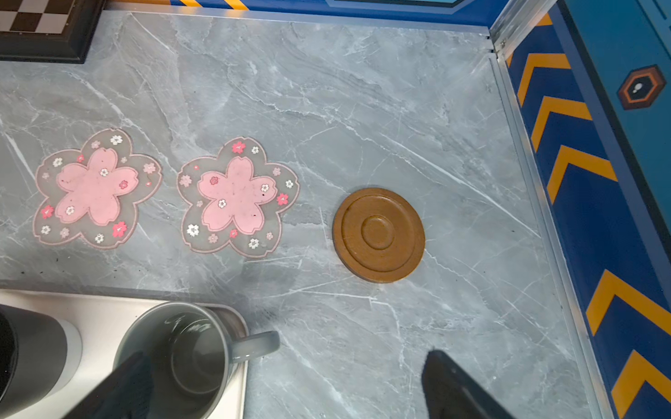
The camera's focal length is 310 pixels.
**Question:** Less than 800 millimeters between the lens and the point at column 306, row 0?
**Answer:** Yes.

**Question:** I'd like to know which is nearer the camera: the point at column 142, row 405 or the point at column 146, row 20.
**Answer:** The point at column 142, row 405.

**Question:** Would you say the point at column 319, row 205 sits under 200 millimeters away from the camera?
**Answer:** No.

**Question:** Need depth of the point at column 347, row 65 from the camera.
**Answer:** Around 476 millimeters.

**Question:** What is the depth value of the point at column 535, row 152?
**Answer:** Around 541 millimeters.

